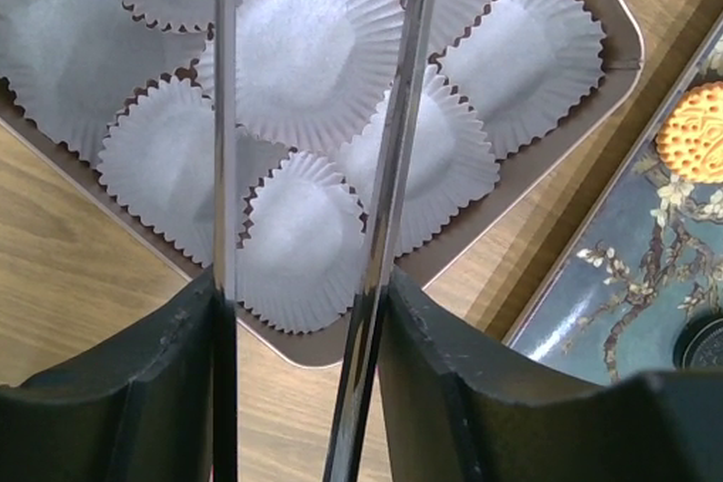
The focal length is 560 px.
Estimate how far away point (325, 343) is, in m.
0.233
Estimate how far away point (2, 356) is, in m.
0.256
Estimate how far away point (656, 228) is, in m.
0.292
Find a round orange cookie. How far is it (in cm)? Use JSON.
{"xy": [708, 138], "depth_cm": 26.3}
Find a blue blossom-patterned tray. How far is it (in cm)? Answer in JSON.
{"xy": [661, 253], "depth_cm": 29.7}
